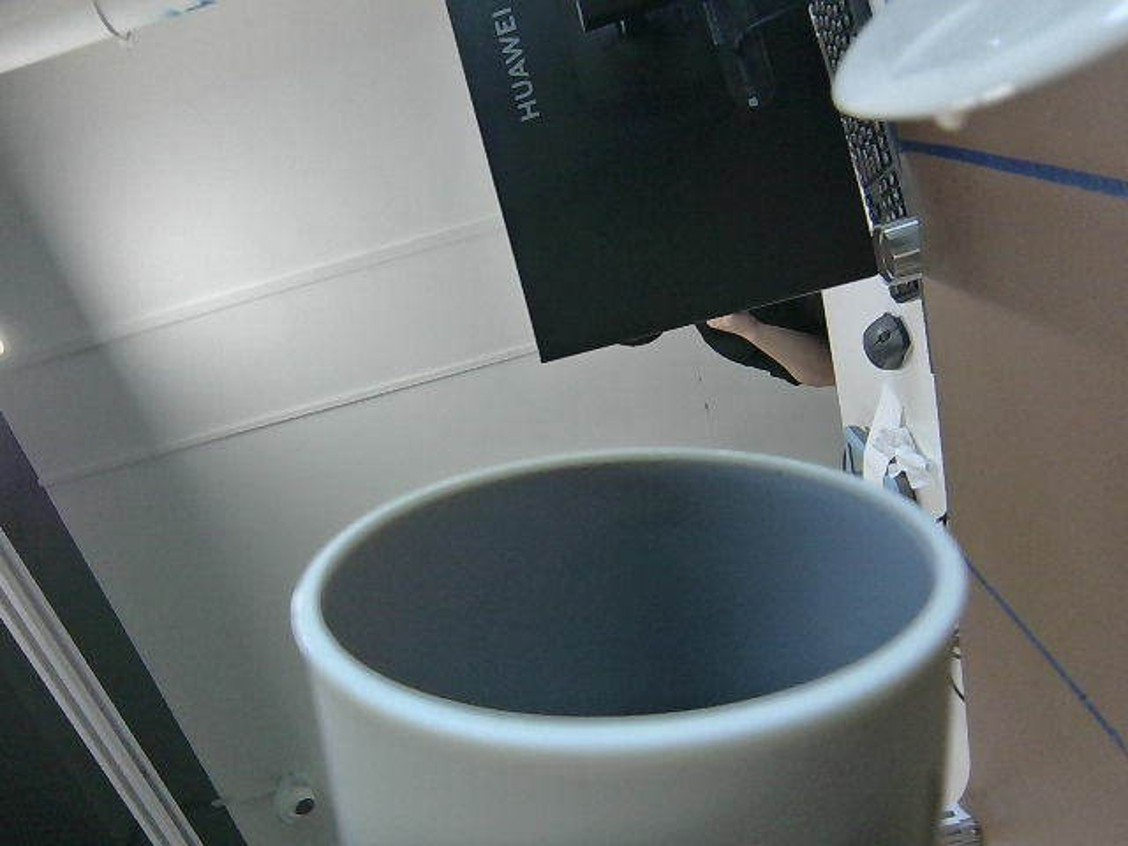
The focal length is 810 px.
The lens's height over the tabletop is 28.7 cm.
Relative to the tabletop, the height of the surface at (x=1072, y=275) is 0.0 cm.
